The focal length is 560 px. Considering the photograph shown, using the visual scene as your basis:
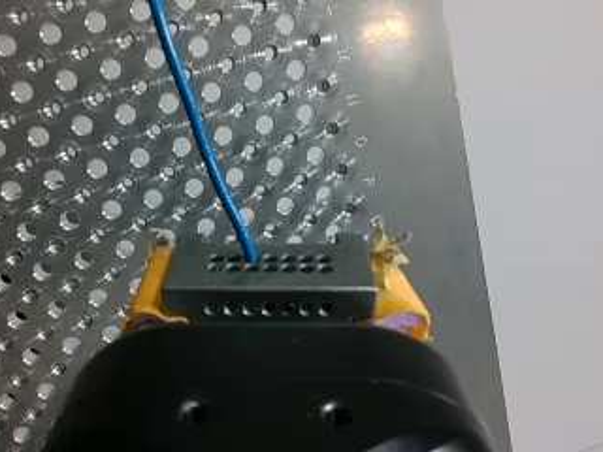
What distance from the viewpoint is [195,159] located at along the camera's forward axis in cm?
25.9

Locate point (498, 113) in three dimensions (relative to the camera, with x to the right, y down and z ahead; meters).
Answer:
(0.098, -0.056, 0.289)

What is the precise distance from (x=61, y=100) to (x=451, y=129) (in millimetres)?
180

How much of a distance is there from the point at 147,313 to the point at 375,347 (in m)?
0.052

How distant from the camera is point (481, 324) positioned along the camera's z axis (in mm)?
305

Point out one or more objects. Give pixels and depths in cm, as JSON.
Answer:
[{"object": "black connector", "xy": [266, 277], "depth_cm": 11.7}]

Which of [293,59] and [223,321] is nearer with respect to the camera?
[223,321]

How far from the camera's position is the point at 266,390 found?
2.99 inches

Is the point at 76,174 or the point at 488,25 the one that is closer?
the point at 76,174

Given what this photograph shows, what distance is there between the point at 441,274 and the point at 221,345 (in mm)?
226

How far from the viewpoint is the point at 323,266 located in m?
0.120

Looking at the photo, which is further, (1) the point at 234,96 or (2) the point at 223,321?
(1) the point at 234,96

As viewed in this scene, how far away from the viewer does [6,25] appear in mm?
233

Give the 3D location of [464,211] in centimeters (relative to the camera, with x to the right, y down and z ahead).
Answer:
(8.1, -0.7, 28.8)

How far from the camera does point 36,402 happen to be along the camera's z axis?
0.274m

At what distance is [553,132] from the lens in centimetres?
29.7

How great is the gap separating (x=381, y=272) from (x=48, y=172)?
0.184 meters

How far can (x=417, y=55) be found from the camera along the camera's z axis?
26.4 centimetres
